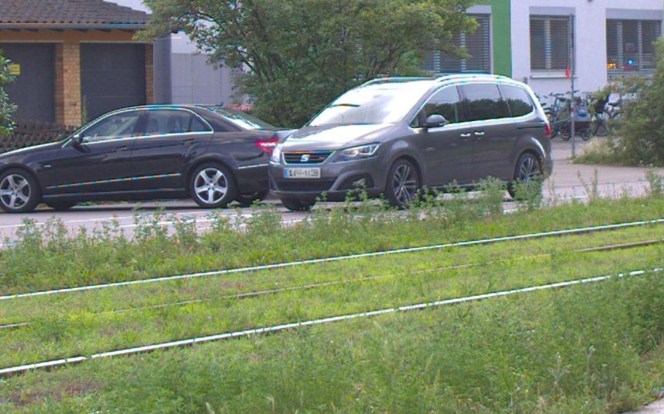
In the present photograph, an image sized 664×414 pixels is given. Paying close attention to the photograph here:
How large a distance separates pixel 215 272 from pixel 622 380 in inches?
379

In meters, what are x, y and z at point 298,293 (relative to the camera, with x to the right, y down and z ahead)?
(-0.24, 0.60, 16.84)

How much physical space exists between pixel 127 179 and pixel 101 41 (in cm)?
1570

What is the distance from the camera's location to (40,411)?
36.4 feet

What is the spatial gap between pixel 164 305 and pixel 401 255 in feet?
15.2

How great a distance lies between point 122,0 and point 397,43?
1412 cm

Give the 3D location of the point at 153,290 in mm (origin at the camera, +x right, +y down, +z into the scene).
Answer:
(-1296, 602, 17526)

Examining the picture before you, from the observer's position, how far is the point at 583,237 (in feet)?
75.4

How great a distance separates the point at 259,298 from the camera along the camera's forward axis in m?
16.7

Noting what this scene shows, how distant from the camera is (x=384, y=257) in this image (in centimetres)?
2034

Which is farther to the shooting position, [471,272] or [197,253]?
[197,253]

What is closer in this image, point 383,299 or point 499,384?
point 499,384

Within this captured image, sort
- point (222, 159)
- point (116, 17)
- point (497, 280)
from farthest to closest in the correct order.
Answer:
1. point (116, 17)
2. point (222, 159)
3. point (497, 280)

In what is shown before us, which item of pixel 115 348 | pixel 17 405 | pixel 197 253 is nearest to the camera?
pixel 17 405

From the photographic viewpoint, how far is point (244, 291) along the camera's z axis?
1700cm

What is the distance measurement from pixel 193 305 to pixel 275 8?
75.0ft

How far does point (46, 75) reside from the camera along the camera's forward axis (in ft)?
156

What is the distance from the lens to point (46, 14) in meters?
46.7

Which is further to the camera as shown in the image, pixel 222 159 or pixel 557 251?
pixel 222 159

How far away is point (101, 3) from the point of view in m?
50.6

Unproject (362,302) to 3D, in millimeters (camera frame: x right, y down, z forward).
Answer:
(204, 630, 16115)

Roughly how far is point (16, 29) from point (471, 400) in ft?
124

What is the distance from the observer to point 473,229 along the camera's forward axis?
2271cm
